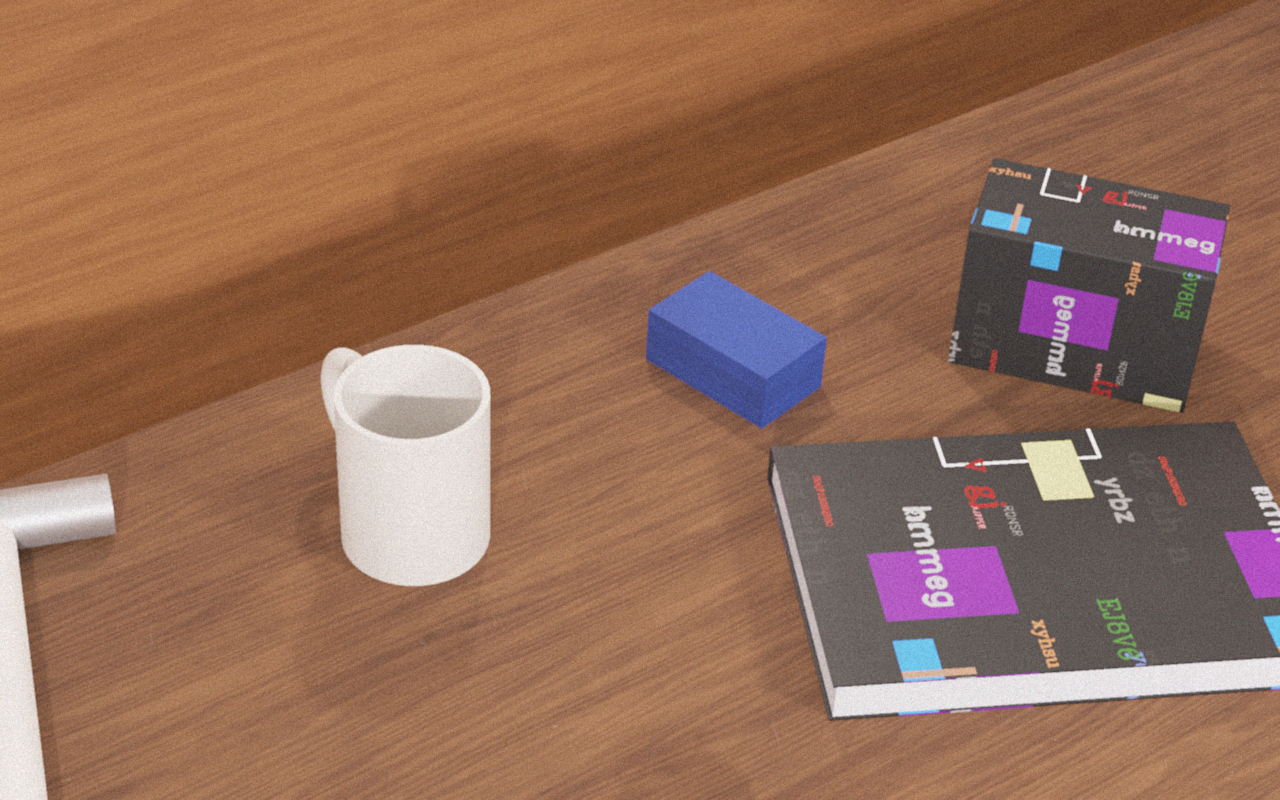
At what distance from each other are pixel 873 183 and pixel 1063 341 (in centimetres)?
18.9

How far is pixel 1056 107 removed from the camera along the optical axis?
1.349 metres

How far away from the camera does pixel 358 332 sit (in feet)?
4.961

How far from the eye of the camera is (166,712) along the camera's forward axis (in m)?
0.965

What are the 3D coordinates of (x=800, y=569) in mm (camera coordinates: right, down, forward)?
(70, 74, 1032)

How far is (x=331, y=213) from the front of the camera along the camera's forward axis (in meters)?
1.442

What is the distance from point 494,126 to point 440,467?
0.534 metres

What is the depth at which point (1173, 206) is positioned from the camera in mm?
1133

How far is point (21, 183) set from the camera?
1.295 metres

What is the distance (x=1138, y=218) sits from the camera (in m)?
1.124

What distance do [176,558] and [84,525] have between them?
4.2 cm

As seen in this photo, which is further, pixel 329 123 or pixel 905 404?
pixel 329 123

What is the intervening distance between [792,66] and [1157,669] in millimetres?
729

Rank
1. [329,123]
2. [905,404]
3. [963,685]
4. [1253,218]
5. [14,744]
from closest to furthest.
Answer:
[14,744] < [963,685] < [905,404] < [1253,218] < [329,123]

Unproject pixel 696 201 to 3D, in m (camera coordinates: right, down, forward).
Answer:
(0.039, -0.138, 1.637)

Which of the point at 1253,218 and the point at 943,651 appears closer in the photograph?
the point at 943,651

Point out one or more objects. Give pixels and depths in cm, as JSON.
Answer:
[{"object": "mug", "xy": [410, 483], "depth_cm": 99.0}, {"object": "box", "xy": [1087, 284], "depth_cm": 111.1}]

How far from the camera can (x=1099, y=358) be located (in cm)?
113.4
